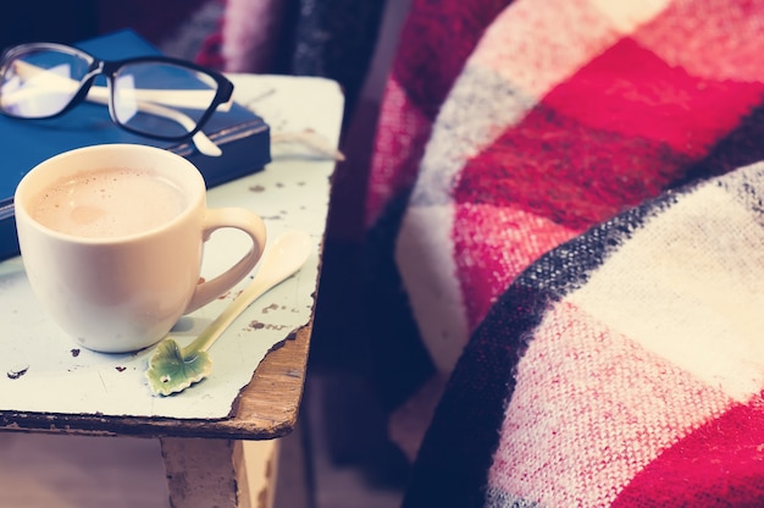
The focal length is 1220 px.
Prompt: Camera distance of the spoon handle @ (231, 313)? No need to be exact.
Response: 0.57 m

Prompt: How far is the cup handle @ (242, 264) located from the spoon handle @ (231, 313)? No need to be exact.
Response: 0.03 m

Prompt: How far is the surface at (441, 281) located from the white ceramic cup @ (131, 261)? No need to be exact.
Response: 0.29 m

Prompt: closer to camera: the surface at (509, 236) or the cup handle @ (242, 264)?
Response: the cup handle @ (242, 264)

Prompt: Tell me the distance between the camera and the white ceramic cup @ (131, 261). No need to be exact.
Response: 0.50 m

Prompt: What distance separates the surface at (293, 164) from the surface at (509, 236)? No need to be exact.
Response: 0.13 m

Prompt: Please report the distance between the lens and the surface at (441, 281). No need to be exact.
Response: 0.76 m

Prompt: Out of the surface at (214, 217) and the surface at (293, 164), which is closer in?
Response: the surface at (214, 217)

